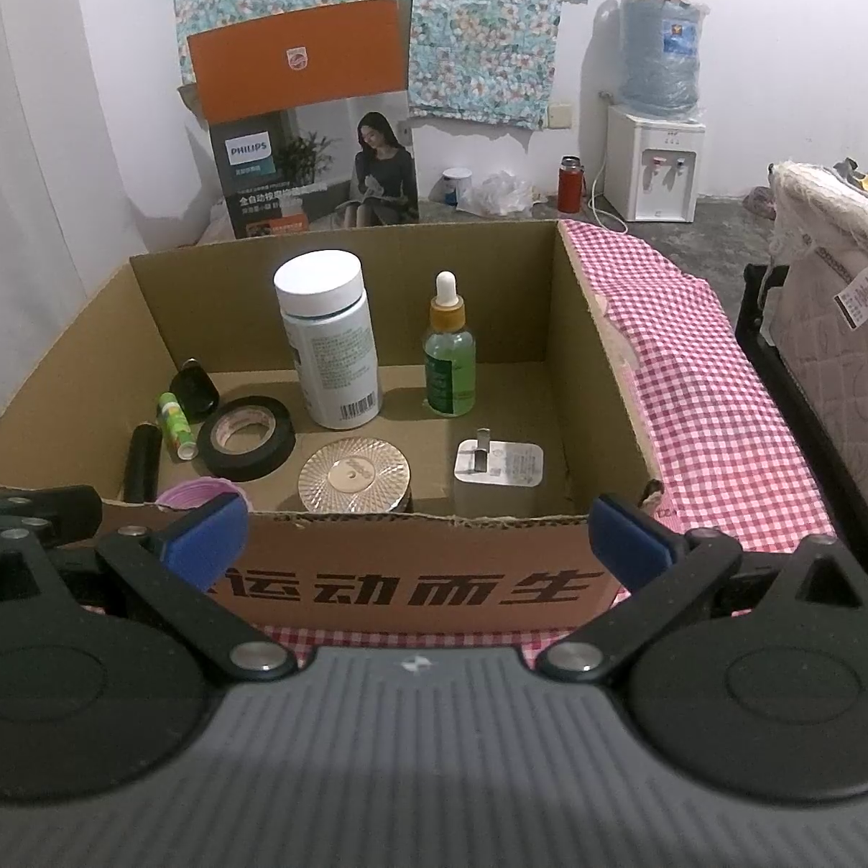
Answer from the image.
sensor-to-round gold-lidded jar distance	11 inches.
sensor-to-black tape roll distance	14 inches.
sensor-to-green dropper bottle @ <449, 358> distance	13 inches.
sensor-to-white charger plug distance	10 inches.
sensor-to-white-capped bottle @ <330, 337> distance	12 inches.
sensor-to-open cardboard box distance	8 inches.
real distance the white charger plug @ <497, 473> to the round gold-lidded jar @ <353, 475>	3 inches.
